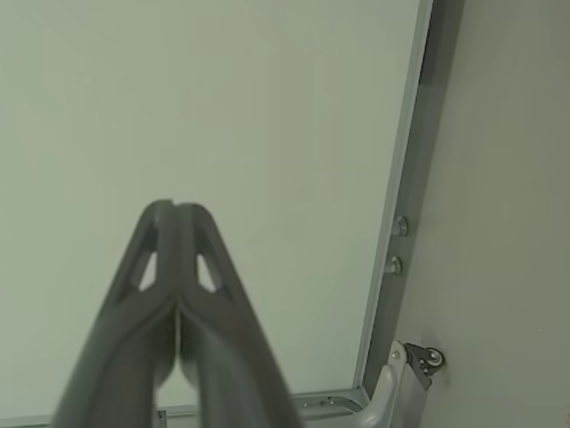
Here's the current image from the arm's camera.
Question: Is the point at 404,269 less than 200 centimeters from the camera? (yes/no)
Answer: Yes

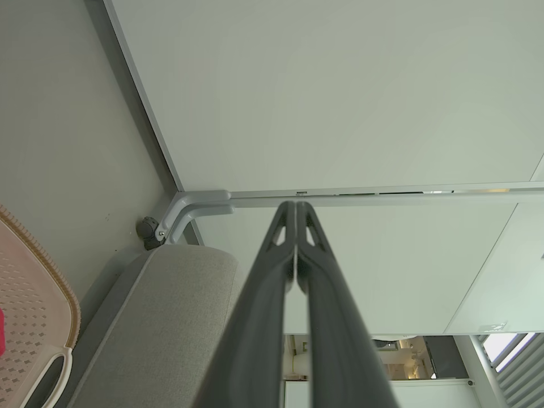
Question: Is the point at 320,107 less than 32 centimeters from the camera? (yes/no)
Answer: No

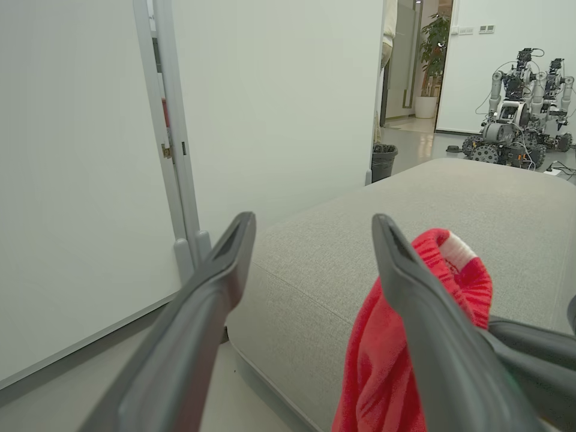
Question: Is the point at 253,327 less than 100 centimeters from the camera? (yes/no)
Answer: Yes

